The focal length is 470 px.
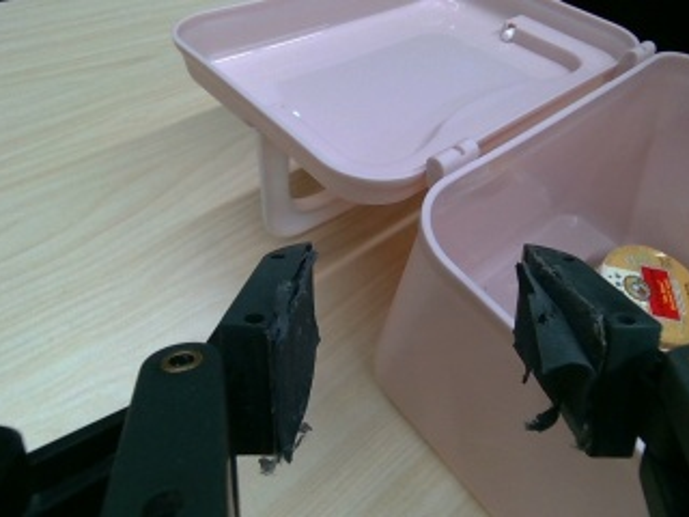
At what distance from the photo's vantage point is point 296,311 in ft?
0.279

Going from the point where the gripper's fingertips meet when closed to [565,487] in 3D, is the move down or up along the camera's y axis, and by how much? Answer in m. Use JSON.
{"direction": "down", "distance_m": 0.070}

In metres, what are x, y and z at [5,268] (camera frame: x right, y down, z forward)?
(-0.180, 0.005, 0.262)

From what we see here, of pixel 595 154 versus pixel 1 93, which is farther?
pixel 1 93

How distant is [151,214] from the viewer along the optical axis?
29.2 cm

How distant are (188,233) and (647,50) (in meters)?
0.270

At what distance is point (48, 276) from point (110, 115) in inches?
5.23

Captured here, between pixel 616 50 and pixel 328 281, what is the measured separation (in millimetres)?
213

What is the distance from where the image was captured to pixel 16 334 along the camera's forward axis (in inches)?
9.53

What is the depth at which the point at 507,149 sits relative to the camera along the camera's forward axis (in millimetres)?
175

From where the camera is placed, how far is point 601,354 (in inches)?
2.78

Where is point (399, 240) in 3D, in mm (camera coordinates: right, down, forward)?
(36, -12, 303)

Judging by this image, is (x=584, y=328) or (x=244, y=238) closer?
(x=584, y=328)

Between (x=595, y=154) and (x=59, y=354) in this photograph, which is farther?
(x=595, y=154)

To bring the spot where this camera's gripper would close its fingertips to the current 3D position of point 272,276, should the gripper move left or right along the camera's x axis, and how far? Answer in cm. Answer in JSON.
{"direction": "left", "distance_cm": 3.1}

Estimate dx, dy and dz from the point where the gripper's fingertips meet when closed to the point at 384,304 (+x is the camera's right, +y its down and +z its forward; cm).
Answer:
(0.6, 2.0, 16.1)

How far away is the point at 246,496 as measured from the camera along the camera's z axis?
21.1 centimetres

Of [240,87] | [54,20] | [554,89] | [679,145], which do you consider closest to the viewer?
[240,87]

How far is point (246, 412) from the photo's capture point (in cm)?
7.7

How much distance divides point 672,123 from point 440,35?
14.8 cm

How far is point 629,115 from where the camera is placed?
0.251 m

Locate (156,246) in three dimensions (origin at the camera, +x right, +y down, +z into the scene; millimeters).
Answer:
(-109, -7, 279)

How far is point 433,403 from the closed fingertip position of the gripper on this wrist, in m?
0.106

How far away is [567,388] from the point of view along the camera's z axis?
77 mm

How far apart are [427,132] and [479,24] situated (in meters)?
0.134

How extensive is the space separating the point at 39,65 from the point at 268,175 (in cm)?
24.5

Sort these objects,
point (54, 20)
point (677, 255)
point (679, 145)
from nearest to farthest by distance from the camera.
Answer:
point (679, 145) < point (677, 255) < point (54, 20)
